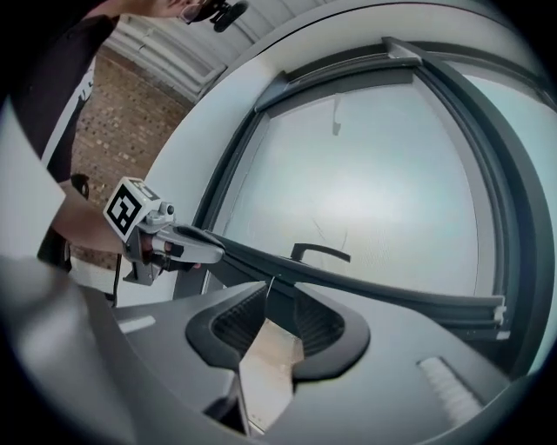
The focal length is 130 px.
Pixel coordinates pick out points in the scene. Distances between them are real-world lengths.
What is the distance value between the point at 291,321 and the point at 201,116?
2.573ft

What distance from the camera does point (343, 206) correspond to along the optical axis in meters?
0.28

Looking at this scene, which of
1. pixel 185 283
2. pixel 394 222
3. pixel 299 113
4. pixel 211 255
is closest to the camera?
pixel 211 255

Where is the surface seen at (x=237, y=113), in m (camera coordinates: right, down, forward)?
(-0.238, -0.578, 0.597)

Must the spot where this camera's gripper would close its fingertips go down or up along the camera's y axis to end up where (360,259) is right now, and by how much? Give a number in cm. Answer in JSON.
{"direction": "down", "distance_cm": 2.9}

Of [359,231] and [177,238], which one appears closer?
[177,238]

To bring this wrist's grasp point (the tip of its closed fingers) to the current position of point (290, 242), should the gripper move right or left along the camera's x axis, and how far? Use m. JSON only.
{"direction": "right", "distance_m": 0.033}

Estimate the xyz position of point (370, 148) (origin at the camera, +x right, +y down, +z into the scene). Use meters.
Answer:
(0.240, -0.184, 0.285)

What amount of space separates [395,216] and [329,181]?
0.18 meters

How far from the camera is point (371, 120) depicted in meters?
0.30

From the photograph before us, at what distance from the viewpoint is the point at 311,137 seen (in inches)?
16.69

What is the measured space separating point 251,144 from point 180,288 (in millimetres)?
735

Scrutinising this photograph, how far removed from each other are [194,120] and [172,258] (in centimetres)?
60.3

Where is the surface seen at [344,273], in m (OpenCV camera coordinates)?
(0.126, 0.110, 0.231)

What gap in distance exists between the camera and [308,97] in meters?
0.48

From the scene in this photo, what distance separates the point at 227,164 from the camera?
0.55 meters

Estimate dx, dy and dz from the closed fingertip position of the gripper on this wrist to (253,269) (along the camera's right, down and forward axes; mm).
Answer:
(-52, 65, 173)

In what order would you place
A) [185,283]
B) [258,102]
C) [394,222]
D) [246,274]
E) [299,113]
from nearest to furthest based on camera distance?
[394,222]
[246,274]
[185,283]
[299,113]
[258,102]

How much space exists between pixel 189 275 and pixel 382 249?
2.128ft

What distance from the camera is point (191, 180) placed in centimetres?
48.0

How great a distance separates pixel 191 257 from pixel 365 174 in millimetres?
384

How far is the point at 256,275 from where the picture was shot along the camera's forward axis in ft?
0.88

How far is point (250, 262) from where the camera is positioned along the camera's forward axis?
294mm

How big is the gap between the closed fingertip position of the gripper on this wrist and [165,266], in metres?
0.17

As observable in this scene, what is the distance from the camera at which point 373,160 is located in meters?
0.27

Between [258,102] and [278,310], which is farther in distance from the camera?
[258,102]

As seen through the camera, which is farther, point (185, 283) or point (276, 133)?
point (276, 133)
